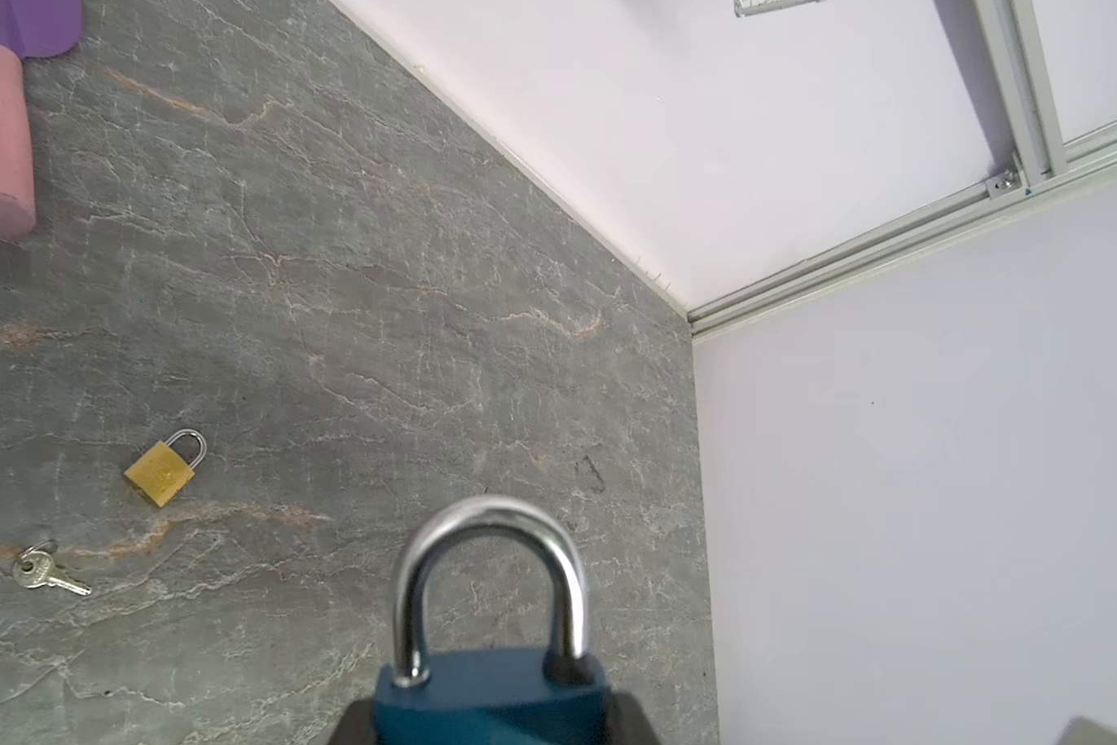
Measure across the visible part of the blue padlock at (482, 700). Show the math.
True size: about 3.4 cm
Edge pixels: (375, 700), (603, 700)
Size in pixels = 603 - 375 = 228 px
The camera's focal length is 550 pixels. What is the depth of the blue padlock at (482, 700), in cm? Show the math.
Depth = focal length * true size / size in pixels = 550 * 3.4 / 228 = 8.2 cm
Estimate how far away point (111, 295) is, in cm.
30.5
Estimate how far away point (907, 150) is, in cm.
59.8
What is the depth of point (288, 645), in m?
0.32
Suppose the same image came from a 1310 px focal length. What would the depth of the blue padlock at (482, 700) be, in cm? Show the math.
Depth = focal length * true size / size in pixels = 1310 * 3.4 / 228 = 19.5 cm
